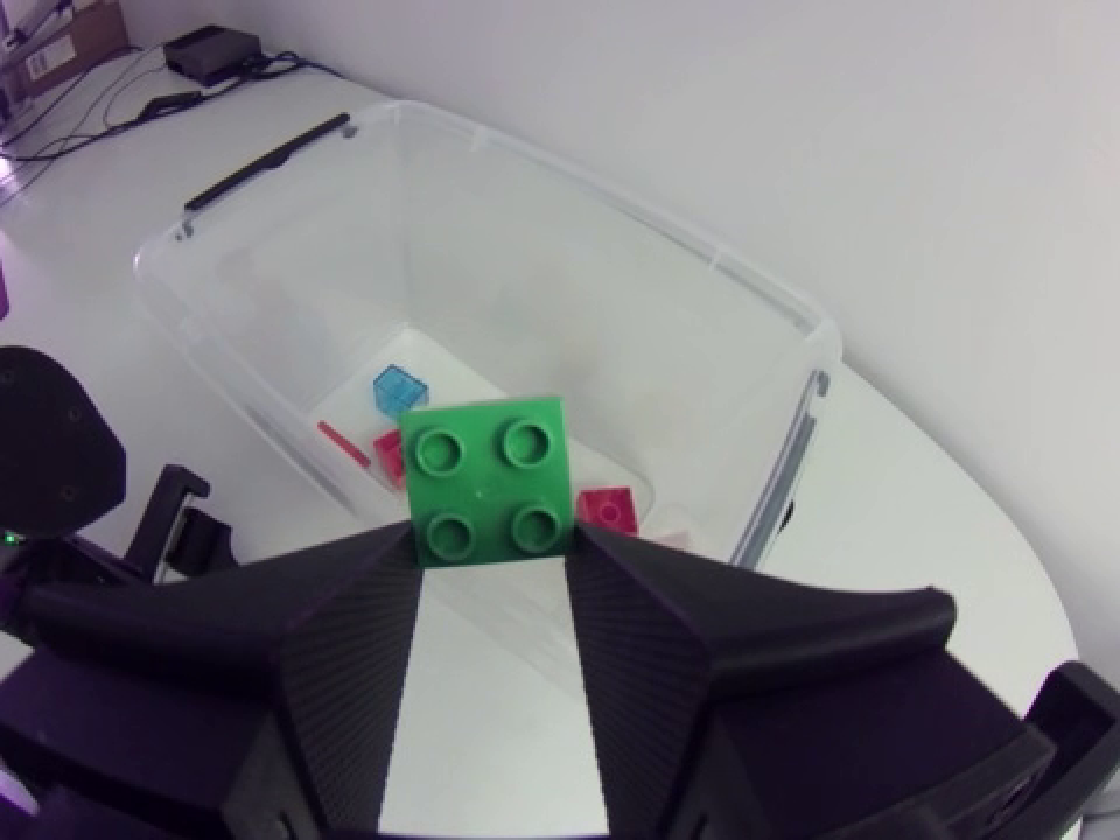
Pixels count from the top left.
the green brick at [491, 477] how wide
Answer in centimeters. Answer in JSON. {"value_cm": 3.2}
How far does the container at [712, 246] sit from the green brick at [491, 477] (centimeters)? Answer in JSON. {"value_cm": 17.7}
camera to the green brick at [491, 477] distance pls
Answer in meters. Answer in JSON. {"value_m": 0.102}
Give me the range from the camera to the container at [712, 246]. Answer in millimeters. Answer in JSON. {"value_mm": 223}
